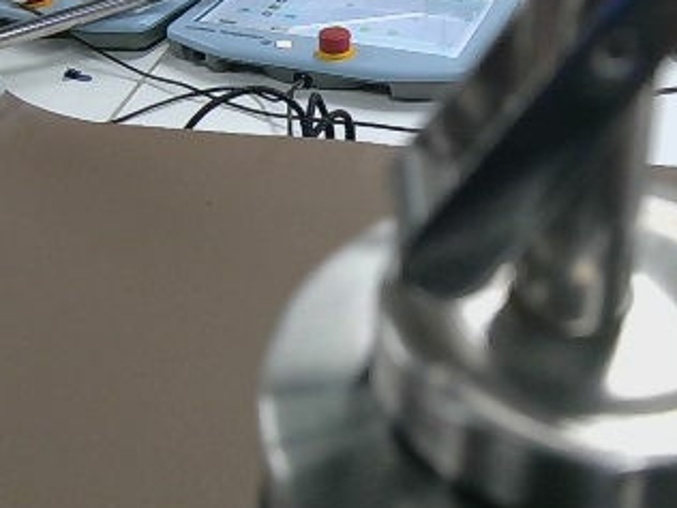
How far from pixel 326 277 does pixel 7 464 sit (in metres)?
0.266

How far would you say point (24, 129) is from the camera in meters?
0.621

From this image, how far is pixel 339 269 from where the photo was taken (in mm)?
197

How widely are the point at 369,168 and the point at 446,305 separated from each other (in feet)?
1.397

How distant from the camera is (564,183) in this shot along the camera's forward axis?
0.138 m

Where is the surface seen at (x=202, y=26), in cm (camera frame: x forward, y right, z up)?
(92.3, -12.7, 21.2)

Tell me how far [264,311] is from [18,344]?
0.365ft

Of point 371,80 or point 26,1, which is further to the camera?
point 26,1

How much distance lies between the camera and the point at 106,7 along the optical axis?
0.926 metres

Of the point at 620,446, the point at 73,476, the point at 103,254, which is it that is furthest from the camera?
the point at 103,254

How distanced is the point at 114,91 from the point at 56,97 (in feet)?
0.159

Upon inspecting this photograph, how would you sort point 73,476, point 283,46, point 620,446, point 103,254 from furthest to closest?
point 283,46 > point 103,254 > point 73,476 > point 620,446

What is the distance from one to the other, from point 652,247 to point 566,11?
0.062 meters

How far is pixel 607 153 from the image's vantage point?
0.442 feet

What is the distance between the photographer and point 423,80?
0.831 m

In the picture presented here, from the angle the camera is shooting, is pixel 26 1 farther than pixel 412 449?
Yes

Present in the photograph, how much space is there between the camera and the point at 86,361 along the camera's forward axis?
1.515 feet

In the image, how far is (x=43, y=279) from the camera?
0.509m

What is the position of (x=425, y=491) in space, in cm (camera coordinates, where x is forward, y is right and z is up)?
(15.7, 1.4, -3.7)

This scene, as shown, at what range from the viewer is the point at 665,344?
152 mm

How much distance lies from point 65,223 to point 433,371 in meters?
0.426

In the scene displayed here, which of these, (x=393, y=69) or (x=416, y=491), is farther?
(x=393, y=69)

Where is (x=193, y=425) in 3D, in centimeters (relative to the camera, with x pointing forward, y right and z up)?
(42.8, -5.9, -7.0)
